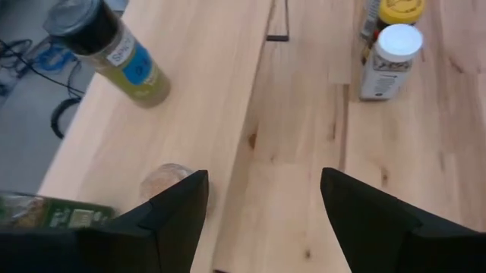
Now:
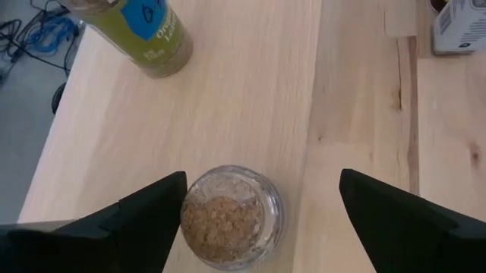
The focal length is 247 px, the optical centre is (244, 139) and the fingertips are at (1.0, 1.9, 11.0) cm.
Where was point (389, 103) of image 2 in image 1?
[326, 134]
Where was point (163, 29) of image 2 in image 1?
[148, 78]
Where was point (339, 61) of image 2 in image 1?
[291, 99]
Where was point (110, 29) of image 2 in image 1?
[115, 80]
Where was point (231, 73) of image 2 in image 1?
[194, 108]
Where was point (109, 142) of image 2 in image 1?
[106, 151]
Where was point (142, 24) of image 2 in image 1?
[135, 76]
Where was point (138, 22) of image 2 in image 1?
[132, 75]
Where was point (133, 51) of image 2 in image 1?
[128, 91]
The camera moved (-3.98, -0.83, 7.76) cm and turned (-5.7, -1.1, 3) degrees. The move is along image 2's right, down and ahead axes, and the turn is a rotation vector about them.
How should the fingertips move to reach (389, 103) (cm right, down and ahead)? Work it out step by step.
Same point in image 1: (326, 134)
Lens distortion: small
With the camera's turn undone = (326, 134) rotated by (5.7, 1.1, -3) degrees = (331, 105)
Parallax in x = 331 - 389 = -58 px
Pixels from centre = 331 - 244 = 87 px
Depth = (focal length * move right - pixels from centre * move ahead) / parallax = (247 * (-3.98) - 87 * 7.76) / (-58) = (-983.06 - 675.12) / (-58) = -1658.18 / (-58) = 28.6 cm
Right of the camera: about 17.0 cm
Down from the camera: about -4.2 cm
From the fingertips = (right, down, depth) - fingertips = (17.0, -4.2, 28.6) - (1.0, 1.9, 11.0) = (16.0, -6.1, 17.6) cm
If I closed now, would that point be between the fingertips? no
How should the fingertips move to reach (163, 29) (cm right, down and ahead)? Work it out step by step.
Same point in image 1: (148, 78)
Lens distortion: small
With the camera's turn undone = (148, 78) rotated by (5.7, 1.1, -3) degrees = (147, 57)
Parallax in y = 57 - 29 = 28 px
Pixels from centre = 57 - 139 = -82 px
Depth = (focal length * move down - pixels from centre * move ahead) / parallax = (247 * (-0.83) - (-82) * 7.76) / 28 = (-205.01 - (-636.32)) / 28 = 431.31 / 28 = 15.4 cm
Right of the camera = (x - centre x) * depth / focal length = (163 - 244) * 15.4 / 247 = -5.1 cm
Down from the camera = (y - centre y) * depth / focal length = (29 - 139) * 15.4 / 247 = -6.9 cm
From the fingertips = (right, down, depth) - fingertips = (-5.1, -6.9, 15.4) - (1.0, 1.9, 11.0) = (-6.1, -8.8, 4.4) cm
If I closed now, would that point be between the fingertips? no
